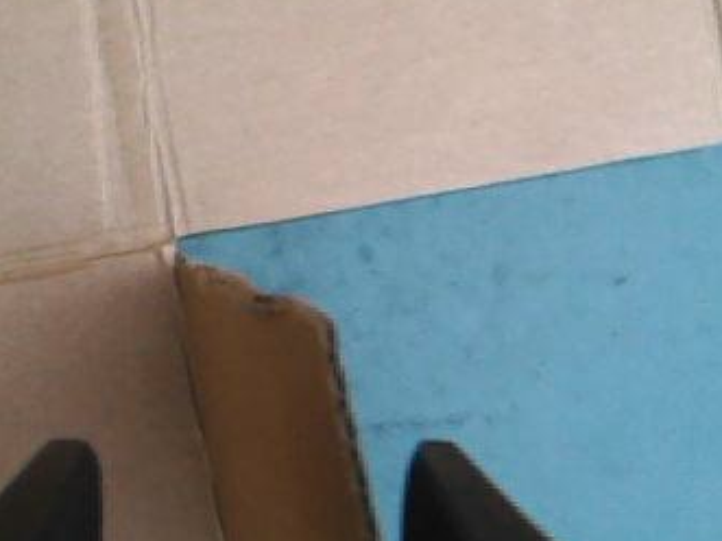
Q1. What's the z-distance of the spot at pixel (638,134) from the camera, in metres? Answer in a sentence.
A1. Seen from the camera, the spot at pixel (638,134) lies at a depth of 0.208 m.

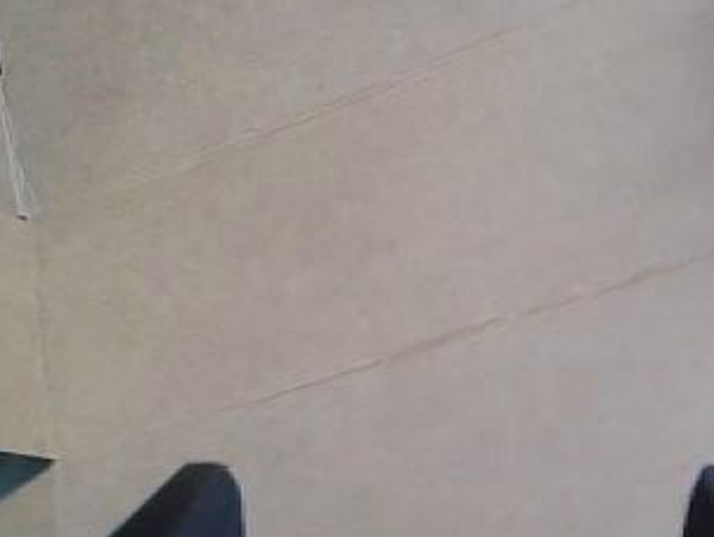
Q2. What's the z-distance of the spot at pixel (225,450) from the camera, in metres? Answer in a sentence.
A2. Seen from the camera, the spot at pixel (225,450) lies at a depth of 0.416 m.

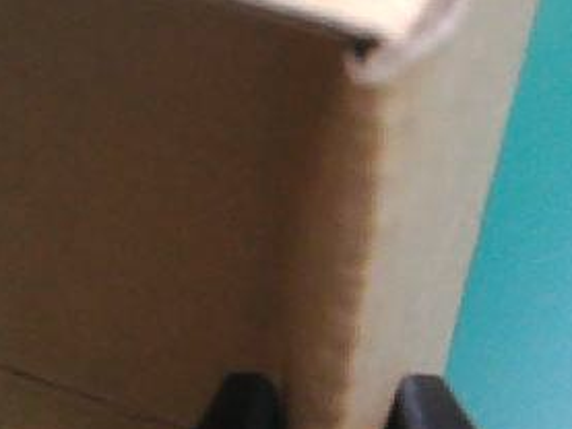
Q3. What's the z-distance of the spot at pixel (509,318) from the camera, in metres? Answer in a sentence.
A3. Seen from the camera, the spot at pixel (509,318) lies at a depth of 0.284 m.

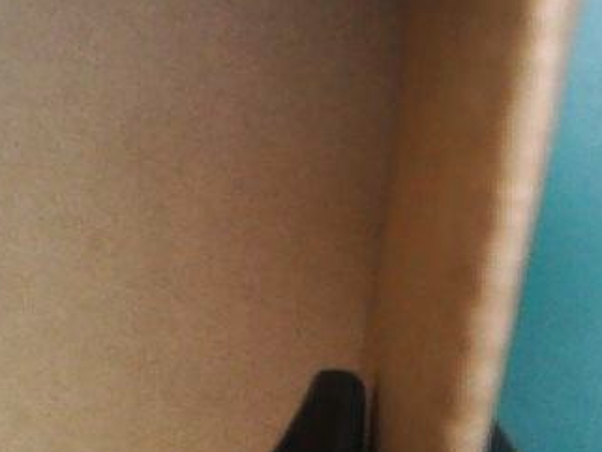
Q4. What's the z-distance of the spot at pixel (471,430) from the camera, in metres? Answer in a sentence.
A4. Seen from the camera, the spot at pixel (471,430) lies at a depth of 0.086 m.

